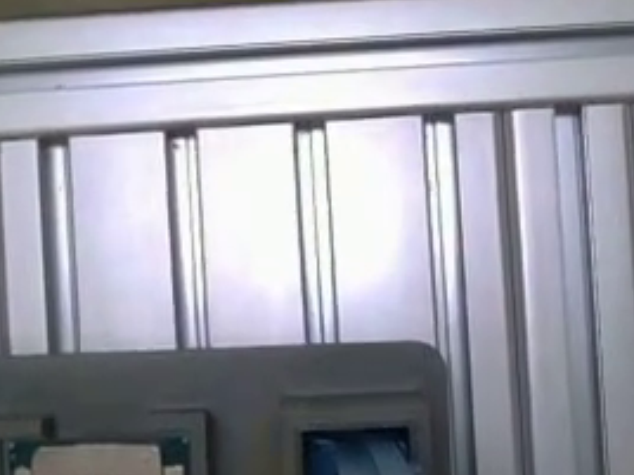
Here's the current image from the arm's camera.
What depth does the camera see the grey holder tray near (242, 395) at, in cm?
27.2 cm.
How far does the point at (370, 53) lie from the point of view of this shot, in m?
0.290 m.
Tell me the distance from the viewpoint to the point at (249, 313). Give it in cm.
28.3 cm.
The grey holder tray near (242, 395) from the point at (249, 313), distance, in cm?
2.6 cm.
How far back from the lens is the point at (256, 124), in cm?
28.8 cm.
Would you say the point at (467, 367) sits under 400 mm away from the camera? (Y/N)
Y.
